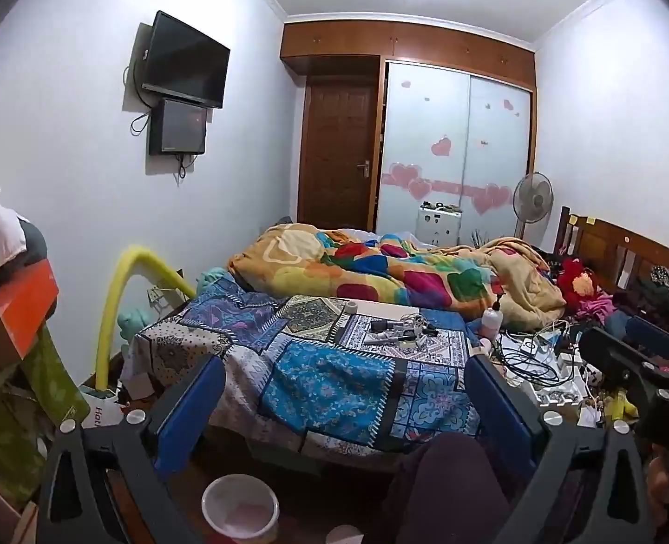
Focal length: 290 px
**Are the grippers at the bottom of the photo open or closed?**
The grippers look open, with their jaws spread apart.

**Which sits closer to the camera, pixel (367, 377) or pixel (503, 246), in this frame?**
pixel (367, 377)

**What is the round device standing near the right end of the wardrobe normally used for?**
It is a fan, used for blowing air to cool people or a room.

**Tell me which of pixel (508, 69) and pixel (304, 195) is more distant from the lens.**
pixel (304, 195)

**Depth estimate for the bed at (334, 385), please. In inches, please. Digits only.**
22.9

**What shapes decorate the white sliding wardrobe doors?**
Pink hearts

